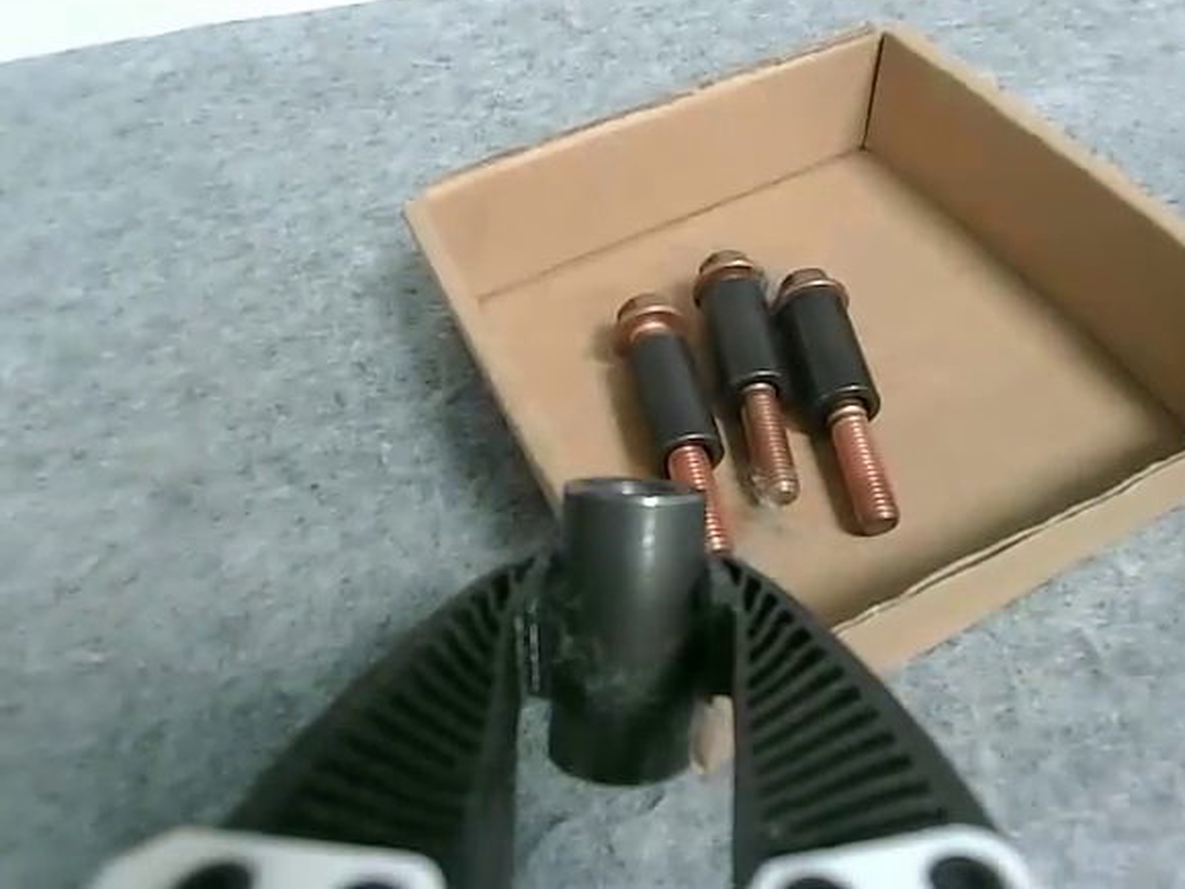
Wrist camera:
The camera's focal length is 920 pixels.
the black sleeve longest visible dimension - 36 mm
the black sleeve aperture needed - 21 mm
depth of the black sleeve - 108 mm
